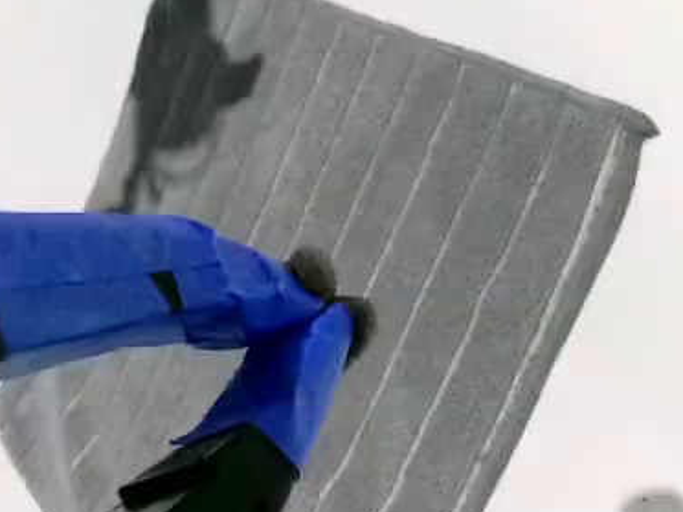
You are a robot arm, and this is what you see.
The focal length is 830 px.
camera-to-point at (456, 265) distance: 27 centimeters.
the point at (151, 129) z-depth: 41 centimeters.
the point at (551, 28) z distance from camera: 26 centimeters.
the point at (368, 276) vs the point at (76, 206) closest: The point at (368, 276).
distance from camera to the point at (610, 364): 24 centimeters.
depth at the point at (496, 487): 26 centimeters.
